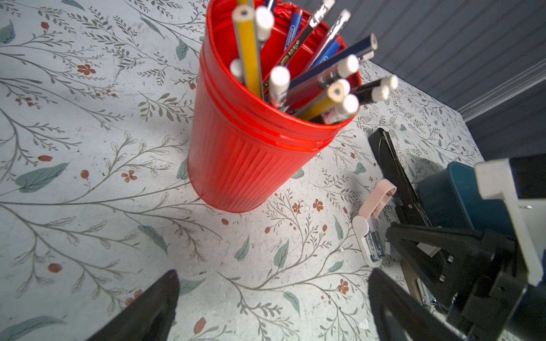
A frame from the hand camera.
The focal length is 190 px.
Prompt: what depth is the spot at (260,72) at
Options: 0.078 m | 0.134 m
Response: 0.078 m

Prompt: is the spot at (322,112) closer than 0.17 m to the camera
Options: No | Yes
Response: Yes

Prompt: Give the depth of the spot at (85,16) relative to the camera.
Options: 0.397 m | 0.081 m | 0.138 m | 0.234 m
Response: 0.234 m

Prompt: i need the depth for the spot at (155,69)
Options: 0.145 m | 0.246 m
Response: 0.246 m

